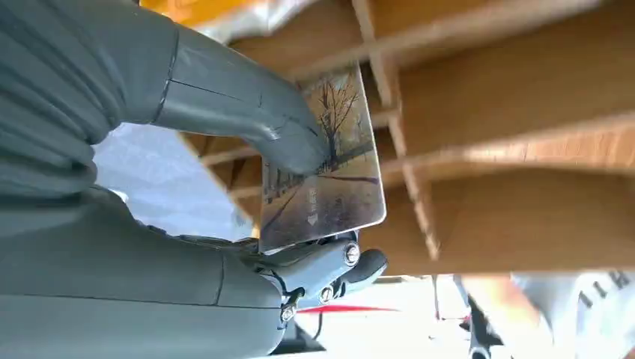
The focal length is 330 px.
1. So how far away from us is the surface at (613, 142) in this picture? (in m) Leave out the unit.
0.136
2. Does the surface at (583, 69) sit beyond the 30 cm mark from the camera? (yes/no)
no
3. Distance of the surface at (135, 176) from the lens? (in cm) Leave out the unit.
232.4
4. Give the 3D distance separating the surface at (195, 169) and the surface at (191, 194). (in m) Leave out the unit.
0.501
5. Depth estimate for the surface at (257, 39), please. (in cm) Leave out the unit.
14.2
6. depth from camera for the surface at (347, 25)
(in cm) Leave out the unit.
12.0
